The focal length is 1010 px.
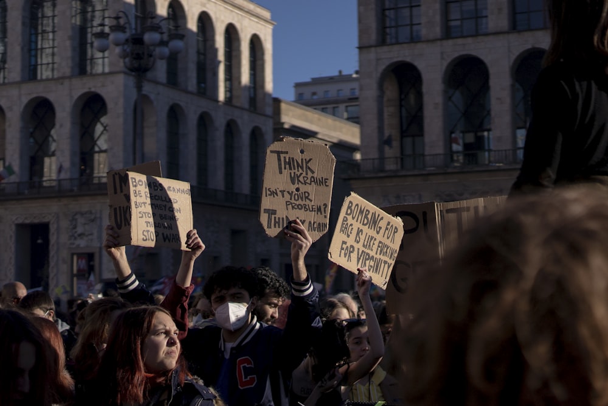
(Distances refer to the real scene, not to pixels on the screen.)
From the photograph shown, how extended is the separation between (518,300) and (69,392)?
9.30 feet

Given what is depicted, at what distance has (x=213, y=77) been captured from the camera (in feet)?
158

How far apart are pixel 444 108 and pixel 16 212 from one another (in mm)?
18443

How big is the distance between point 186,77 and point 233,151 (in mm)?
5314

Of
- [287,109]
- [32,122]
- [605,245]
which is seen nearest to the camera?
[605,245]

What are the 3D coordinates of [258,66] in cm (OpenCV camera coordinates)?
(-229, -693, 5119)

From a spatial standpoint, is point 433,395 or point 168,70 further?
point 168,70

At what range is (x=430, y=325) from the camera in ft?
3.51

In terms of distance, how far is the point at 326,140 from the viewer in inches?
2298

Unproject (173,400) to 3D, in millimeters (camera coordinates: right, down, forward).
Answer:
(-456, 689, 3537)

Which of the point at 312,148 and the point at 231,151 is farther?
the point at 231,151

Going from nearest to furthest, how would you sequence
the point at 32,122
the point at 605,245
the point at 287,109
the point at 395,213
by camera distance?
1. the point at 605,245
2. the point at 395,213
3. the point at 32,122
4. the point at 287,109

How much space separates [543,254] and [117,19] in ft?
80.3

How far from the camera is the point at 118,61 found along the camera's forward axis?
42.4 meters

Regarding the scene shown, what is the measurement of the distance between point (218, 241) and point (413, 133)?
11967mm

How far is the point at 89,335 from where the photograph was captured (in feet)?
14.5

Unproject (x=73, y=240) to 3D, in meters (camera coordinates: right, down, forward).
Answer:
(-9.45, 1.55, 41.50)

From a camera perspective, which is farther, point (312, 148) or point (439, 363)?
point (312, 148)

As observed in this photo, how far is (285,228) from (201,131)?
43640mm

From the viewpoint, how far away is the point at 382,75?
37.4m

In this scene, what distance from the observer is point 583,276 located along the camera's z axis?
97 centimetres

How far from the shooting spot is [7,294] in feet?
27.0

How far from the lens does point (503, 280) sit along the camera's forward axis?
1.02 m
